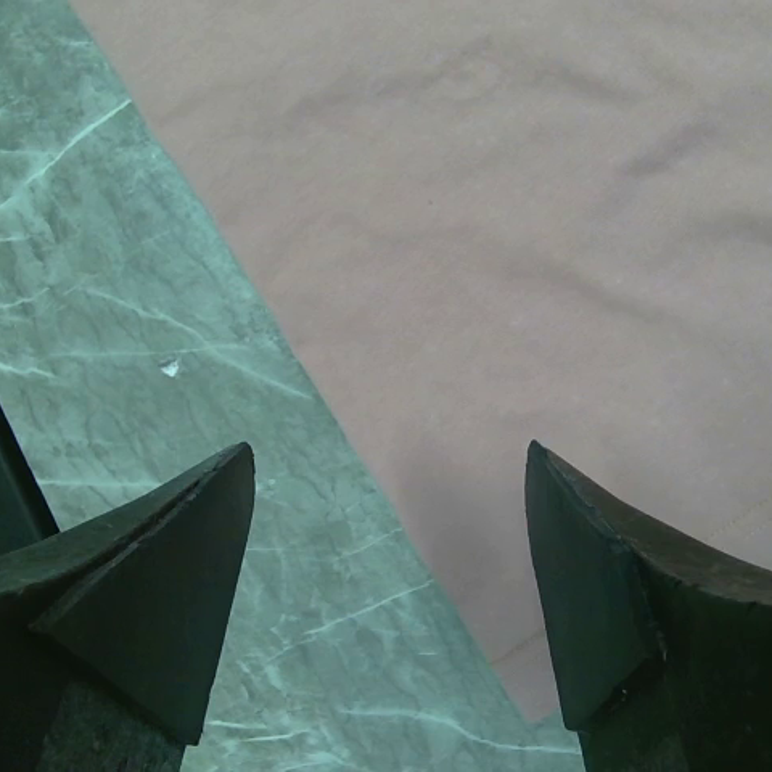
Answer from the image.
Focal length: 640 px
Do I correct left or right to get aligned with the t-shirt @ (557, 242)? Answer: right
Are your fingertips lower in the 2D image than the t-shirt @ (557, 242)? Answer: yes
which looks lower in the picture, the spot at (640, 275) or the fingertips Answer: the fingertips
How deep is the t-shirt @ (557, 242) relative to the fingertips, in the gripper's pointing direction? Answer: about 9.3 centimeters
